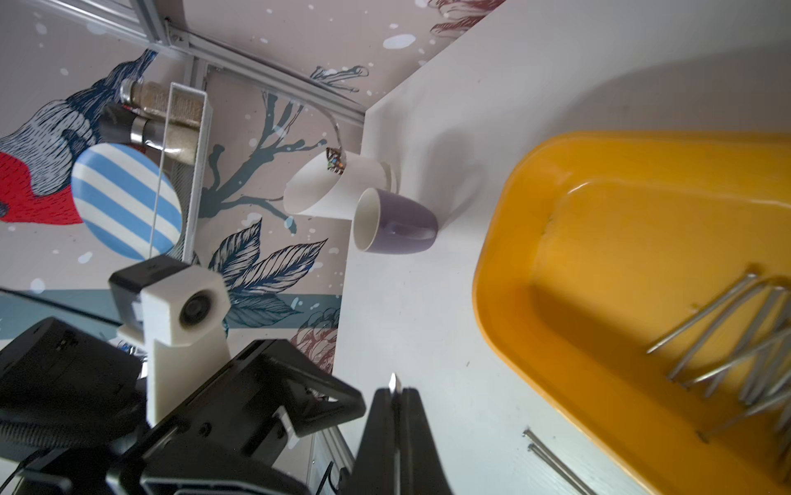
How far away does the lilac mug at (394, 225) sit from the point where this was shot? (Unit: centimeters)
33.7 cm
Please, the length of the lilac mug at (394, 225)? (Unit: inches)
4.7 in
